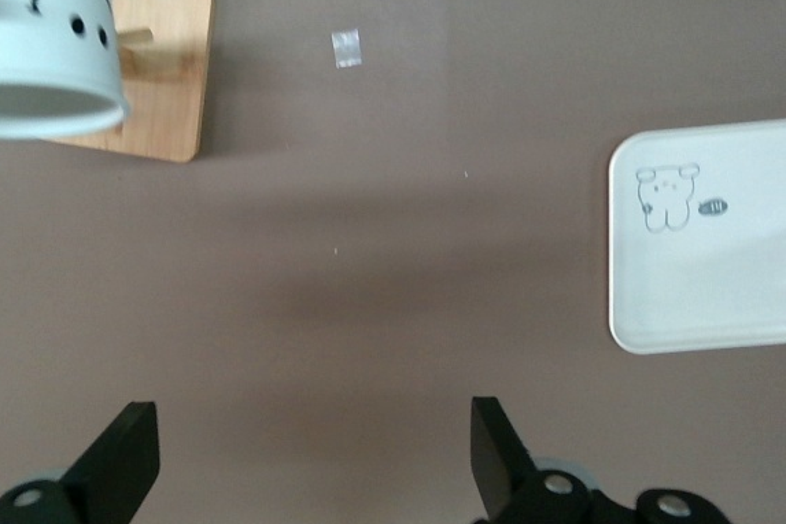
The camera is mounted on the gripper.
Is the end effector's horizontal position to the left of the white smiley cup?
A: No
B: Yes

A

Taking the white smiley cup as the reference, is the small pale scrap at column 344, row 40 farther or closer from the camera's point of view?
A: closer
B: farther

B

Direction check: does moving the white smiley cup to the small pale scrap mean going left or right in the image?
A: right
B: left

A

